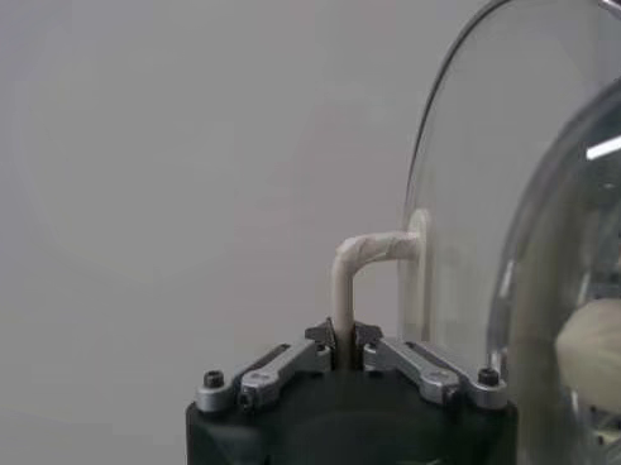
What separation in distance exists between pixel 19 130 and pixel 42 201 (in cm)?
12.2

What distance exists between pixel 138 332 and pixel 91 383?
83 millimetres

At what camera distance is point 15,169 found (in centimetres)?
61.0

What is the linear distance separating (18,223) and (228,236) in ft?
0.98

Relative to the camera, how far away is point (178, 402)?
531 millimetres

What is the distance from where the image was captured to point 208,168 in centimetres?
61.6

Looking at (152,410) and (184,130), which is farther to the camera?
(184,130)

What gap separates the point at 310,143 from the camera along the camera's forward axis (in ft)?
2.06

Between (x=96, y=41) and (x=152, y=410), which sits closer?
(x=152, y=410)

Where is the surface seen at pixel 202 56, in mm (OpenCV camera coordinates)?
(-170, -279, 665)

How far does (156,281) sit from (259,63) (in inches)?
14.53

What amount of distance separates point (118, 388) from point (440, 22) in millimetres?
730

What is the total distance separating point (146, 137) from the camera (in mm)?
629

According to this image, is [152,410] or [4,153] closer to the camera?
[152,410]

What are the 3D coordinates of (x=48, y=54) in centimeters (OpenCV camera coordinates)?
(-41.1, -27.8, 65.8)

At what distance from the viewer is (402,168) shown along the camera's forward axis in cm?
61.8

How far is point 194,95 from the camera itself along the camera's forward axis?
0.65 metres

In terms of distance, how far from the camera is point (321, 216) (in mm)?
598

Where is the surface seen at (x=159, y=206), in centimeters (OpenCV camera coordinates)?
(-21.6, -3.7, 60.1)

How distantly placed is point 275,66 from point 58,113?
33.7cm

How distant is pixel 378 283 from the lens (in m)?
0.57
